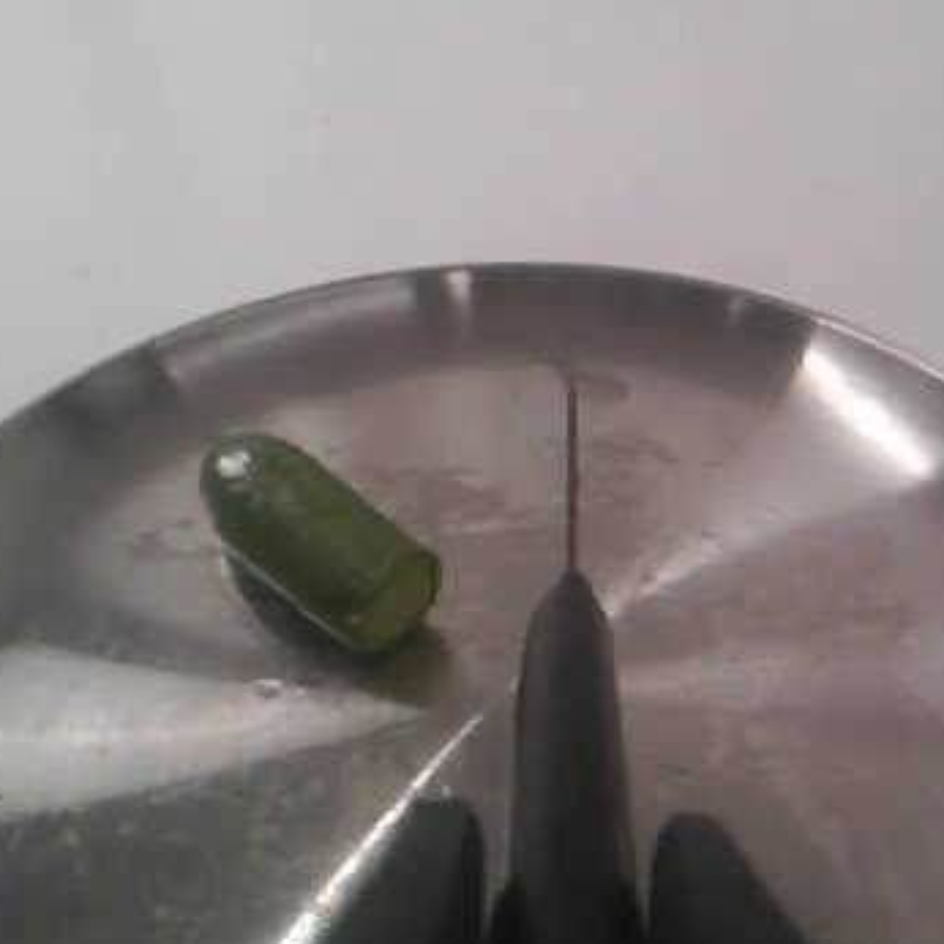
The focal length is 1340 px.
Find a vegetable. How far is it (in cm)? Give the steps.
Position in the image: (320, 536)
Edge pixels: (204, 459), (421, 629)
Apparent size = √((421 - 204)² + (629 - 459)²) = 276 px
Physical size ≈ 5.6 cm
Distance from the camera = focal length · physical size / apparent size = 1340 · 5.6 / 276 = 27.2 cm
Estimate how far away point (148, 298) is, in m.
0.36
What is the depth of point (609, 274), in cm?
33.7
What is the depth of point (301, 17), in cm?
49.5
